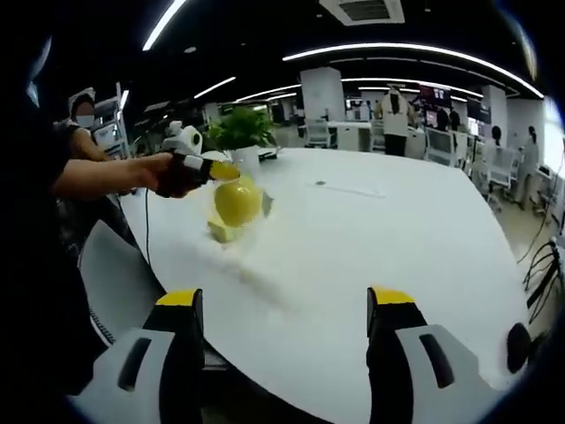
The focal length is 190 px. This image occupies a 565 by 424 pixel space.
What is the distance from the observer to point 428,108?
205.5cm

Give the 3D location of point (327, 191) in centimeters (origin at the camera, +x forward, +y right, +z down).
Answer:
(60.9, 14.3, -5.9)

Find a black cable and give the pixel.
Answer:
(146, 232)

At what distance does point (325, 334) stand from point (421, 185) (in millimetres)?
636

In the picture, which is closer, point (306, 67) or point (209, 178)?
point (209, 178)

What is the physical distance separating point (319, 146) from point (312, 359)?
357.0cm

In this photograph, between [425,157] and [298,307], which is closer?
[298,307]

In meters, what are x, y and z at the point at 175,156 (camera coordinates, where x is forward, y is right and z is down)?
(0.277, -0.189, -0.091)

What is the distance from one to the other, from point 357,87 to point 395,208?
606.5cm

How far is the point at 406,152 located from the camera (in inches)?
89.31

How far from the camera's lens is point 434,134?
163.1cm

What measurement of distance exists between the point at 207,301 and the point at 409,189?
675 mm

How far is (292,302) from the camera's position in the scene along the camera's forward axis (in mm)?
268

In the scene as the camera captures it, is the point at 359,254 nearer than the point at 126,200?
Yes

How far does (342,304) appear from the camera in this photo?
250 millimetres

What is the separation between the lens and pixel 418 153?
2213 millimetres

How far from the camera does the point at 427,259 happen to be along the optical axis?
0.925 ft

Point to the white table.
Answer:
[371, 238]

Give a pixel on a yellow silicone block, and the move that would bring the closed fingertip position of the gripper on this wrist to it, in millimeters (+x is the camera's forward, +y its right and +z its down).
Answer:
(222, 231), offset (295, -155, -1)

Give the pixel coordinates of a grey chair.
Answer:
[113, 274]

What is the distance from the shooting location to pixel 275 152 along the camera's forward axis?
112.9cm

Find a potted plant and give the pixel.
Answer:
(239, 129)
